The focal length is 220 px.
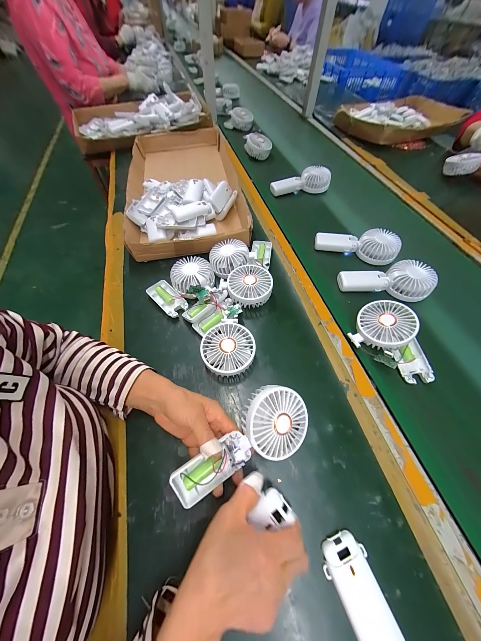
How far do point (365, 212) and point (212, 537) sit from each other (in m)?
0.888

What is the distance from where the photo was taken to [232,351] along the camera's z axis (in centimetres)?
33.6

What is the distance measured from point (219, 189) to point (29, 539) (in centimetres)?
68.3

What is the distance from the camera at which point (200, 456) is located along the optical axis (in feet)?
0.833

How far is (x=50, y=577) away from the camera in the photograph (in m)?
0.169

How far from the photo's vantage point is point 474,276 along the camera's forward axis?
51.2cm

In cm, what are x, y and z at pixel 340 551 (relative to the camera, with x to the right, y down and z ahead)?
(11.3, 25.9, 24.4)

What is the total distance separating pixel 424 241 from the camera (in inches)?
23.61

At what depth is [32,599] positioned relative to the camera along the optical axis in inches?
6.18

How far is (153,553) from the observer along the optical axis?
0.822 feet

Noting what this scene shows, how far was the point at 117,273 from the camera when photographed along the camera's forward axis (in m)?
0.491

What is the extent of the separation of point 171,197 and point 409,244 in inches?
27.00

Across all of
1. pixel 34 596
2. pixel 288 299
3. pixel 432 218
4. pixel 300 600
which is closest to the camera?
pixel 34 596

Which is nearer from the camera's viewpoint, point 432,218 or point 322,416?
point 322,416

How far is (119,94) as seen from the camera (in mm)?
1127

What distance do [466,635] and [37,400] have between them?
1.607 feet

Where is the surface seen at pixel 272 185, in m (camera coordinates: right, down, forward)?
(0.097, -0.410, 0.657)

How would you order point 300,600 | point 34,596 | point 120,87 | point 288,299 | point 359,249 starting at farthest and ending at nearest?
1. point 120,87
2. point 359,249
3. point 288,299
4. point 300,600
5. point 34,596

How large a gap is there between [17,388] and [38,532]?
119 millimetres

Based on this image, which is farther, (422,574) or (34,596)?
(422,574)

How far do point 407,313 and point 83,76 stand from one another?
165.0cm

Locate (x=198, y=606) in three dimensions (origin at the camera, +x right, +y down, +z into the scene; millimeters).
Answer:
(-35, 233, 177)

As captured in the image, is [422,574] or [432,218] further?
[432,218]
